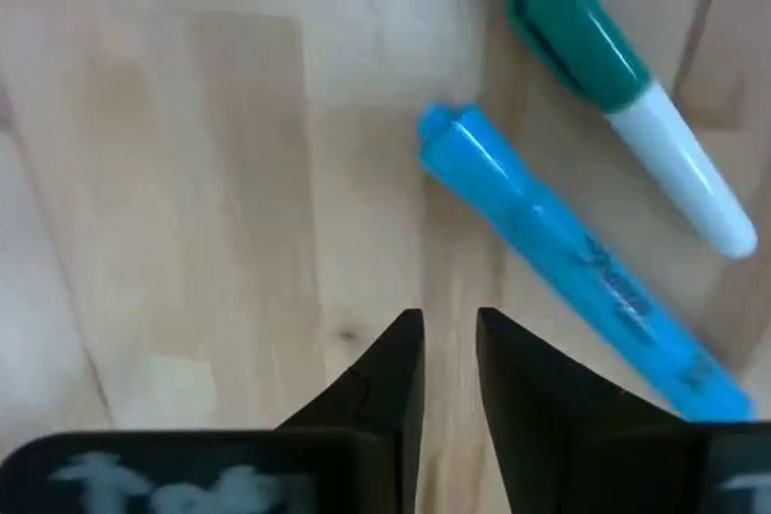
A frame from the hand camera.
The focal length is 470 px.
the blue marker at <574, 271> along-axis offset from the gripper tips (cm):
0.6
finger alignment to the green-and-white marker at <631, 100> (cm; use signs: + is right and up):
(3.4, 5.2)
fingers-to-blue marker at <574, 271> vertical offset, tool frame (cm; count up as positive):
1.4
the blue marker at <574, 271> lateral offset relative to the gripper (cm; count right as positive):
2.7
